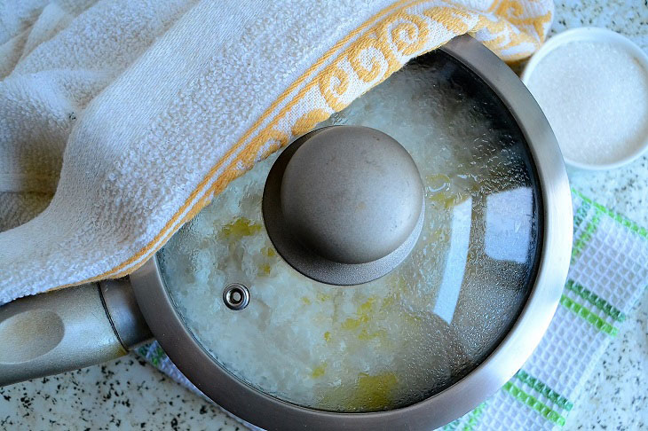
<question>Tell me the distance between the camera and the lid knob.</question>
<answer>32.2 cm</answer>
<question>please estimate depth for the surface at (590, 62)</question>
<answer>45.4 cm</answer>
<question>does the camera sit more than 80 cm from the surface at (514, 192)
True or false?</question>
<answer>false</answer>
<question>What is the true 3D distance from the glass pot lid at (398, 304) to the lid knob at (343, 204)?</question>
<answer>6.4 cm</answer>
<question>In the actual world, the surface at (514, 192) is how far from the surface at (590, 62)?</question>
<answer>11.1 cm</answer>
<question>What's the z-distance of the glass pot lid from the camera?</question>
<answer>37.0 cm</answer>
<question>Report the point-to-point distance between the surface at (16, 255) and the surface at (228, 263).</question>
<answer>7.7 cm</answer>
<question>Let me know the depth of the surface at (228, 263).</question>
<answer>37.0 cm</answer>
